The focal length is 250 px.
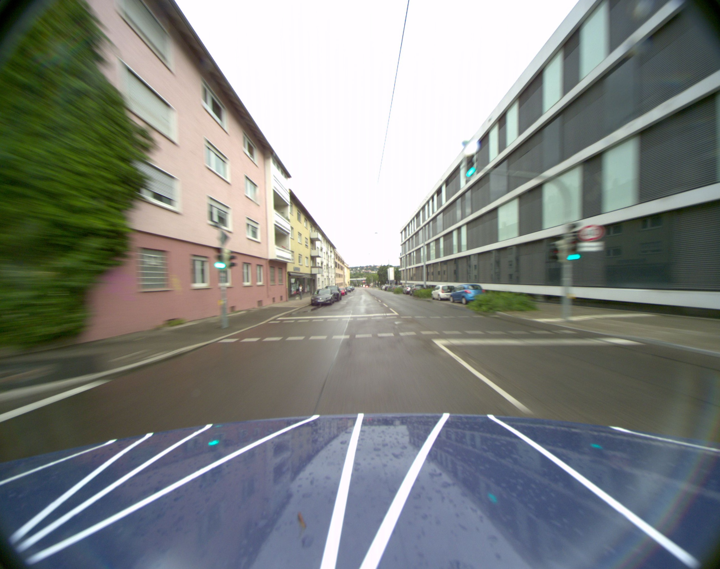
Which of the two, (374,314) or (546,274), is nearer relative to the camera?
(374,314)

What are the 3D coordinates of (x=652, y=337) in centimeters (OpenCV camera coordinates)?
(828, 143, 720)

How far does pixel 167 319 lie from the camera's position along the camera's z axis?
32.0 ft

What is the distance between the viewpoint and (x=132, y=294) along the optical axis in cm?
825

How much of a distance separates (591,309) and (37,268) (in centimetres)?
2089

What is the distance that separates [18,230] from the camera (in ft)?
19.6

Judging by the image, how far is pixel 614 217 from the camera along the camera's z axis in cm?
1156

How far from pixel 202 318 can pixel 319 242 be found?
35.5 meters

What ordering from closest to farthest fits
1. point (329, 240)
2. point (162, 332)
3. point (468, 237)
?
1. point (162, 332)
2. point (468, 237)
3. point (329, 240)

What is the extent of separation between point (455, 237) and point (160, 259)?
30237 mm

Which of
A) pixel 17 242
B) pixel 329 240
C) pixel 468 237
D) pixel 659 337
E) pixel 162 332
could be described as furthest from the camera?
pixel 329 240

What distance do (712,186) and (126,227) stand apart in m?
18.6

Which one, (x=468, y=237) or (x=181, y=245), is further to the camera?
(x=468, y=237)

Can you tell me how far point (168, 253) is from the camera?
9.90 meters

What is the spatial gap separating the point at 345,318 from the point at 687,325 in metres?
12.6

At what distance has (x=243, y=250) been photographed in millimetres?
15939

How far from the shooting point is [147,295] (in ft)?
28.9

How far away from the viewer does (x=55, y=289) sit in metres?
5.75

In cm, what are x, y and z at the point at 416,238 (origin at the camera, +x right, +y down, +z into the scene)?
(1193, -1049, 5464)

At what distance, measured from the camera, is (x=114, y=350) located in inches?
262

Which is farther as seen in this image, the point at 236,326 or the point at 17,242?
the point at 236,326

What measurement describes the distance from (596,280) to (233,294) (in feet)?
64.2

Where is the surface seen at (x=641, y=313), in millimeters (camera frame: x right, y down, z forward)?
(12084, 1146, 10910)
